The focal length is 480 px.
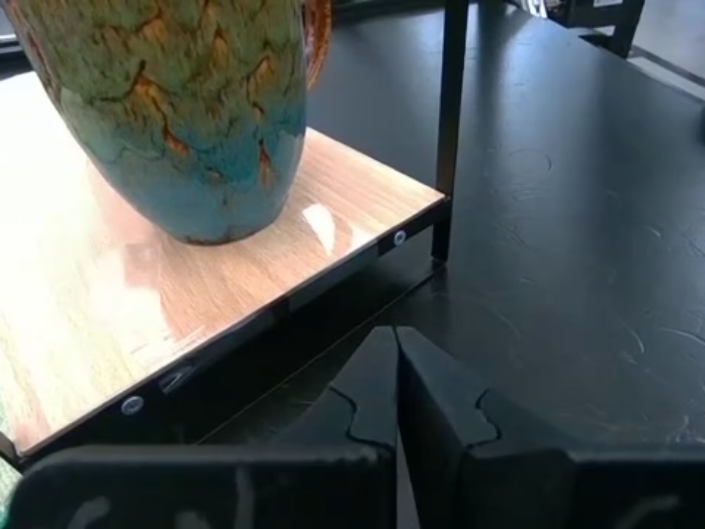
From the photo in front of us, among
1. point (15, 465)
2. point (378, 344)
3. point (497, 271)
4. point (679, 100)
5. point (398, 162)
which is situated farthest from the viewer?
point (679, 100)

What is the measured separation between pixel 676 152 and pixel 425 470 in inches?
13.79

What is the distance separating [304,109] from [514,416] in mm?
171

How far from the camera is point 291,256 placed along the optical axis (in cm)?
21.0

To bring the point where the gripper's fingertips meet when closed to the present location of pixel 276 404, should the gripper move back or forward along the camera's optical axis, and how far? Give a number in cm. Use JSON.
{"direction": "forward", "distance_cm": 9.6}

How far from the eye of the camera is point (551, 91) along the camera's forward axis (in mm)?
417

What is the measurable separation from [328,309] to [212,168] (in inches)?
3.88

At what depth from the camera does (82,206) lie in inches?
9.93

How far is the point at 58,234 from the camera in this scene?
23.4 centimetres

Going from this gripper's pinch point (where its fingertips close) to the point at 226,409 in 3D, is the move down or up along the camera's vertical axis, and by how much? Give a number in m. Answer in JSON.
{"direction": "down", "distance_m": 0.043}

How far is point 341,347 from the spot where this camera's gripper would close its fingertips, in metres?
0.120

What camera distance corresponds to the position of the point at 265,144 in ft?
0.607

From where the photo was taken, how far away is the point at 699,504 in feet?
0.118

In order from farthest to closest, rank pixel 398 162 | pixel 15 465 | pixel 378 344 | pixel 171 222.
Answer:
pixel 398 162, pixel 171 222, pixel 15 465, pixel 378 344

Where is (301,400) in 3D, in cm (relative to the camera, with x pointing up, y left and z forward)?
(-5.9, 2.2, 20.7)

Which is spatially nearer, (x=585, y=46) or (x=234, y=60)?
(x=234, y=60)

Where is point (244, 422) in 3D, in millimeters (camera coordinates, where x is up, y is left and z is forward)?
(-67, 46, 201)

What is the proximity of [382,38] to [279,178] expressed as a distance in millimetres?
428

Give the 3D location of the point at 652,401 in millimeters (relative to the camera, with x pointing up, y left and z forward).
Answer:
(-56, -123, 192)

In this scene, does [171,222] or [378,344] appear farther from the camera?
[171,222]

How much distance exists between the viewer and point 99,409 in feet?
0.521

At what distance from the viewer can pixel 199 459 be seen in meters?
0.034

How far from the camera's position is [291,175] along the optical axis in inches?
8.51

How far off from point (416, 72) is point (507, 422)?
46.6cm

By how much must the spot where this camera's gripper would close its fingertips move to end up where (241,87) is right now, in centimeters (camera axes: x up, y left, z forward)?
(8.1, 4.8, 5.4)

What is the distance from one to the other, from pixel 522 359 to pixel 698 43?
3461 millimetres
